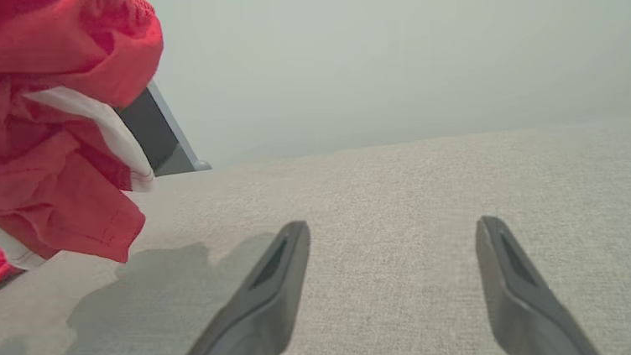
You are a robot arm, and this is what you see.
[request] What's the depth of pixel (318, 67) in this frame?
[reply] 28.8 in
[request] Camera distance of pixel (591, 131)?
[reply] 13.6 in
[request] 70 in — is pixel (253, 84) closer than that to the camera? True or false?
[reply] true
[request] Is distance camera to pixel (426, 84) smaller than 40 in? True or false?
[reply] true
